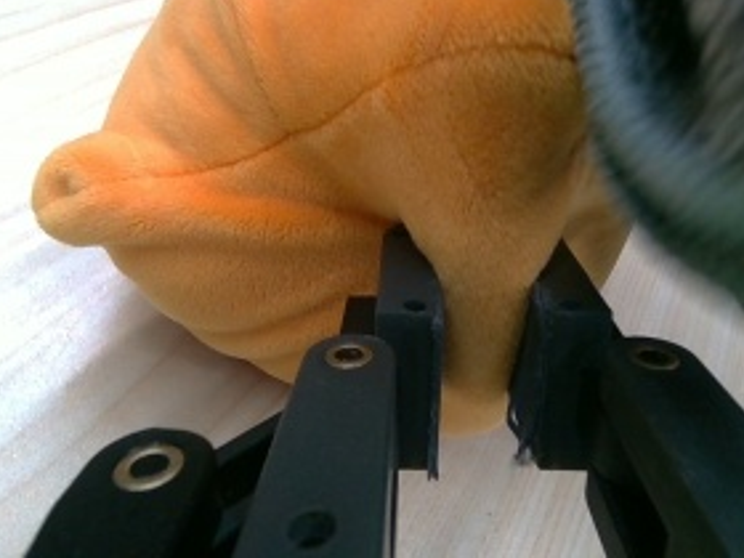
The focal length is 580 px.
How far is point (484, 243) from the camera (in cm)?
8.2
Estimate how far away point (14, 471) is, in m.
0.117
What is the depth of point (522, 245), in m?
0.083
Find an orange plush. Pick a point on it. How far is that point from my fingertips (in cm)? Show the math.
Where the fingertips would meet: at (466, 277), depth ≈ 11.4 cm
Orange plush: at (349, 99), depth ≈ 8.1 cm
Forward = object depth − fingertip depth = 8.1 − 11.4 = -3.3 cm
Right of the fingertips ≈ -1.9 cm
Down from the fingertips ≈ -2.7 cm
Distance = √(forward² + right² + down²) = √((-3.3)² + (-1.9)² + (-2.7)²) = 4.7 cm
